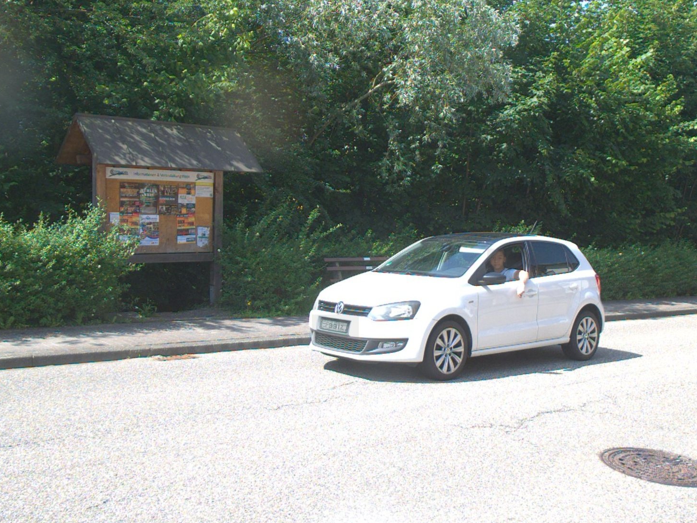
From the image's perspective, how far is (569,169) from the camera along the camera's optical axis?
16949 mm

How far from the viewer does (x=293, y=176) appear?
1489 centimetres

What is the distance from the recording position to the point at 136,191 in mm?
11219

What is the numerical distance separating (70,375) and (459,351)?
12.4 feet

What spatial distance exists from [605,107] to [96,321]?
12.6 metres

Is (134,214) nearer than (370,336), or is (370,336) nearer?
(370,336)

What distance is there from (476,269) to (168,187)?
15.5ft

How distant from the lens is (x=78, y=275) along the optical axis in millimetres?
9376

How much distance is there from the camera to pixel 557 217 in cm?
1950

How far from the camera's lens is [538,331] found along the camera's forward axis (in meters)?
8.53

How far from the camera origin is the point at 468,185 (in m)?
18.2

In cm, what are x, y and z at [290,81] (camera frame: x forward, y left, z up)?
(1596, 120, 354)

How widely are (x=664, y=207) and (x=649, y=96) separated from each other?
19.0 feet

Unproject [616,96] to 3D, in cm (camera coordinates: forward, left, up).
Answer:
(1699, -600, 352)

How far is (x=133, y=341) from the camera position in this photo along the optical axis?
8.80 m

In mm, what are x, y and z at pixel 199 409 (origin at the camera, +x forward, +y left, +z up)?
(6078, 1161, -1102)

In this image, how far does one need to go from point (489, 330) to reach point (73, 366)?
13.8 ft

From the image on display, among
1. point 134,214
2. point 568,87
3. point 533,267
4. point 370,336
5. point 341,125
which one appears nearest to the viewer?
point 370,336

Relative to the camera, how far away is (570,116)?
55.8 feet

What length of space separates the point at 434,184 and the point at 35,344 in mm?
10897

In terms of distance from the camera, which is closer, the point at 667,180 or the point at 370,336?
the point at 370,336

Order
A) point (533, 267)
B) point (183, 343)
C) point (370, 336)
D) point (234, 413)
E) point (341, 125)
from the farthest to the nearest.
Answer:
point (341, 125) → point (533, 267) → point (183, 343) → point (370, 336) → point (234, 413)

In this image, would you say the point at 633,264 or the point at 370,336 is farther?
the point at 633,264
